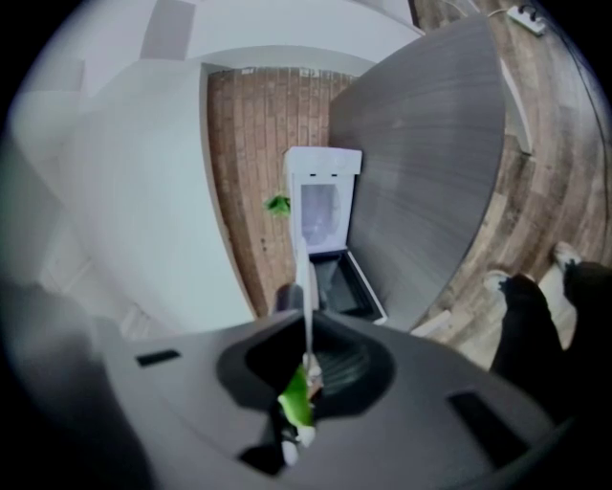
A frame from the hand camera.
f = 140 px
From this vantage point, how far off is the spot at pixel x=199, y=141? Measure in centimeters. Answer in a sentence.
The spot at pixel x=199, y=141 lies at roughly 49.5 centimeters from the camera.
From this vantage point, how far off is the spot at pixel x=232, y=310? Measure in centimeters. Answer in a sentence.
The spot at pixel x=232, y=310 lies at roughly 112.4 centimeters from the camera.
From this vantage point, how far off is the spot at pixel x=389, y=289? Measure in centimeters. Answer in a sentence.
The spot at pixel x=389, y=289 lies at roughly 39.4 centimeters from the camera.
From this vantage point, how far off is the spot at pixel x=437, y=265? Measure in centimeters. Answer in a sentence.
The spot at pixel x=437, y=265 lies at roughly 23.8 centimeters from the camera.
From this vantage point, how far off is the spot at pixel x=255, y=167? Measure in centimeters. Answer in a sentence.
The spot at pixel x=255, y=167 lies at roughly 73.8 centimeters from the camera.
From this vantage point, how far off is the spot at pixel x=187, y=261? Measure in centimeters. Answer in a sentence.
The spot at pixel x=187, y=261 lies at roughly 80.0 centimeters from the camera.
